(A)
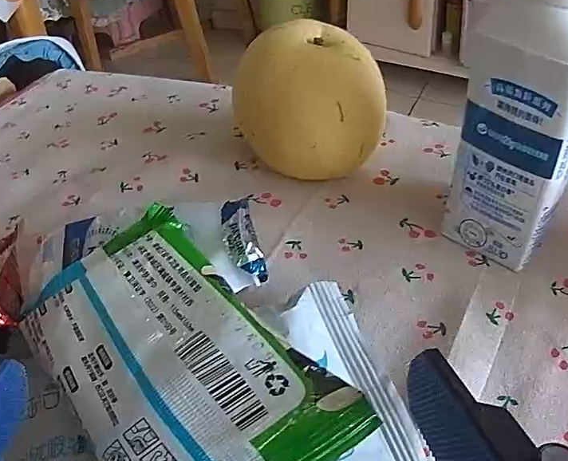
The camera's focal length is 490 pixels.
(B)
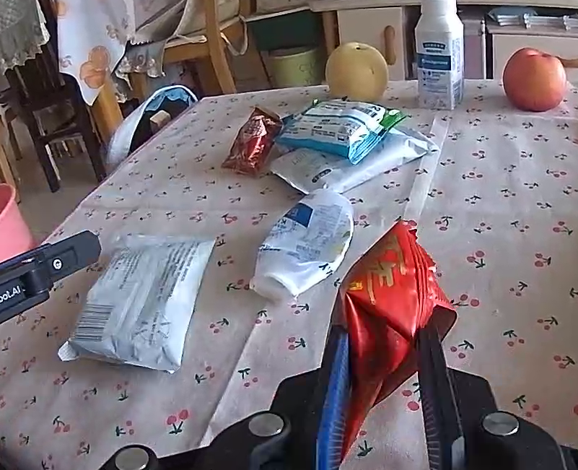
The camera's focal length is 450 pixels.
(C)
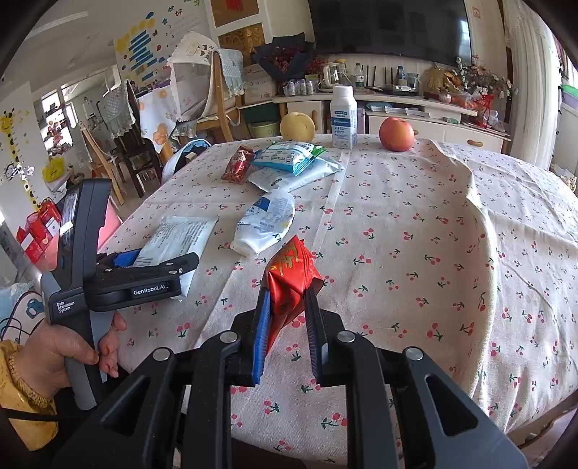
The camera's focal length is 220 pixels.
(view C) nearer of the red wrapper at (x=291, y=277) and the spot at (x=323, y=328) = The spot at (x=323, y=328)
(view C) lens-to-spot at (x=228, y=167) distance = 14.8 inches
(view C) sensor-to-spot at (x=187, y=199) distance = 14.2 inches
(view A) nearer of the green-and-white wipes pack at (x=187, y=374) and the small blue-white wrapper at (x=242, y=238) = The green-and-white wipes pack
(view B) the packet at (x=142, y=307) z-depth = 11.4 inches
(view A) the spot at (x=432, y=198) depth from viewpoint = 9.4 inches
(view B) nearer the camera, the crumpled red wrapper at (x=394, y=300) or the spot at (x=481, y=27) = The crumpled red wrapper at (x=394, y=300)
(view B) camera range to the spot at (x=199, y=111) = 25.9 inches
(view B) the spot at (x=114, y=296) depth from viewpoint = 11.8 inches
